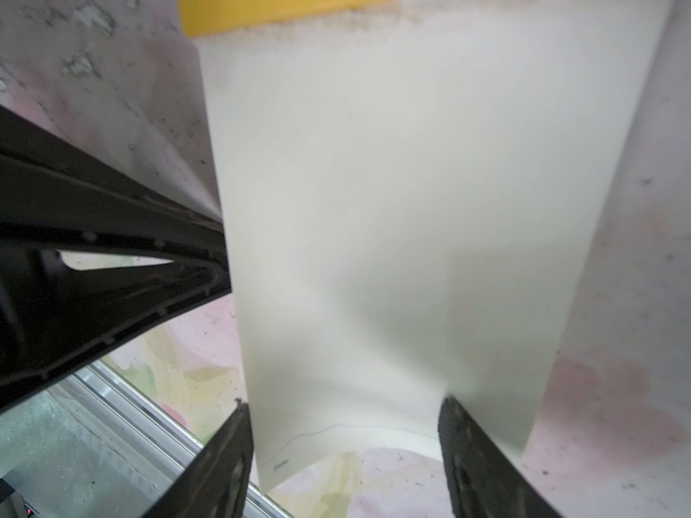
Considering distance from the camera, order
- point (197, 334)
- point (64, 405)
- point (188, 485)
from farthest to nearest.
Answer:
1. point (64, 405)
2. point (197, 334)
3. point (188, 485)

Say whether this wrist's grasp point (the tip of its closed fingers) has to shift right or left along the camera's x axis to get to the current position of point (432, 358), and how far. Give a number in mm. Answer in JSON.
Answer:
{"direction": "right", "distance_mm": 28}

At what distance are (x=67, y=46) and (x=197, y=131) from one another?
58 millimetres

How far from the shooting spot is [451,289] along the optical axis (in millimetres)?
84

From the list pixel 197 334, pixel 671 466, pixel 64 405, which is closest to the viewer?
pixel 671 466

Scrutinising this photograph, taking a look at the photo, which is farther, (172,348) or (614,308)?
(172,348)

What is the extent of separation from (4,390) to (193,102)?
0.091 metres

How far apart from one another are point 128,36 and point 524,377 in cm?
16.0

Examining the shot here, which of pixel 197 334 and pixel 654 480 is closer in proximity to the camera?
pixel 654 480

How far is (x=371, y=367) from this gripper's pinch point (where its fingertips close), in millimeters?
17

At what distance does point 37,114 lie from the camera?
121 millimetres

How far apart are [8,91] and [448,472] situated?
0.720ft

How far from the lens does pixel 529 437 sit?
101mm

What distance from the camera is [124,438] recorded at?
225mm

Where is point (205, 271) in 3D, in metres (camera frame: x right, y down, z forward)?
(-0.050, 0.004, 0.103)

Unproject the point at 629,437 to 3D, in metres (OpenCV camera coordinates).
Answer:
(0.086, 0.050, 0.089)

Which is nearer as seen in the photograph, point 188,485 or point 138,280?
point 188,485

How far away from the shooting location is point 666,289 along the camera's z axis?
0.070 meters

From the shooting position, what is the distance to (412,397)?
0.103 m

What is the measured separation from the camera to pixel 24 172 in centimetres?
6.3

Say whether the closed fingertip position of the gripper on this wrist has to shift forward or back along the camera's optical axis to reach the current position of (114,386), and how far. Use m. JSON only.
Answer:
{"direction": "forward", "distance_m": 0.106}

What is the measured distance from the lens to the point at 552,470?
0.341 ft

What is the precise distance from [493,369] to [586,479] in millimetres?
54

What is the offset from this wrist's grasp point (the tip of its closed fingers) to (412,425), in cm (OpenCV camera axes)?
(2.5, 1.0, 1.4)

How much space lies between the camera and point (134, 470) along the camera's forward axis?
0.795ft

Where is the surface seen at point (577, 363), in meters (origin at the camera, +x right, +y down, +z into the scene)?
(0.067, 0.028, 0.085)

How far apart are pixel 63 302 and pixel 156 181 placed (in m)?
0.049
